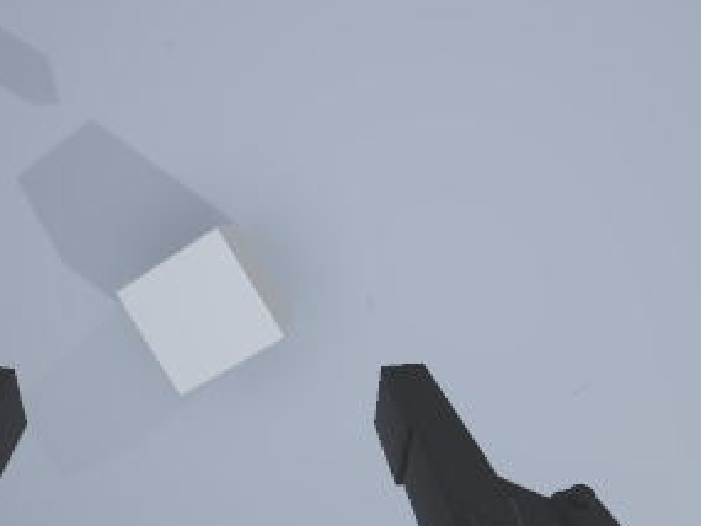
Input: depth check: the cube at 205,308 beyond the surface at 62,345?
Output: No
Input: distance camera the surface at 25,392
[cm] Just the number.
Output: 20.9
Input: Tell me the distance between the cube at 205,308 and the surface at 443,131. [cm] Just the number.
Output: 11.0
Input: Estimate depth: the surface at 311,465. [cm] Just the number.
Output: 21.7
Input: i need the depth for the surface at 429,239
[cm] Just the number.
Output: 20.9
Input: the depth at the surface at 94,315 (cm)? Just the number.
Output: 20.7
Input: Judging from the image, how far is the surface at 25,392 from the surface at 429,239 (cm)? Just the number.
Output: 18.3
